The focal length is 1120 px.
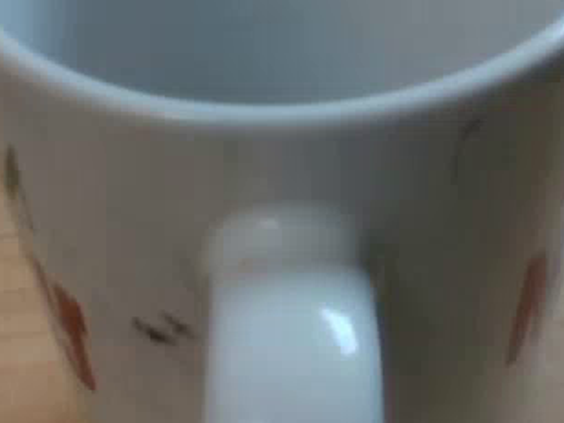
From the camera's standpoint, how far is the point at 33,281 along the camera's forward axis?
0.777 ft

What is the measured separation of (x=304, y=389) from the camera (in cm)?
9.7

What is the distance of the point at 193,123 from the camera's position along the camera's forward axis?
0.107 meters

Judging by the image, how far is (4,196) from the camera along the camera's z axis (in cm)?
25.5

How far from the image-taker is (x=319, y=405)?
0.096 meters

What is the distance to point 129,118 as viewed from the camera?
0.109m

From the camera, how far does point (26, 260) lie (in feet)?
0.790

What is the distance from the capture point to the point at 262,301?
0.343 feet

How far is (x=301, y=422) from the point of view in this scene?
9.5 cm
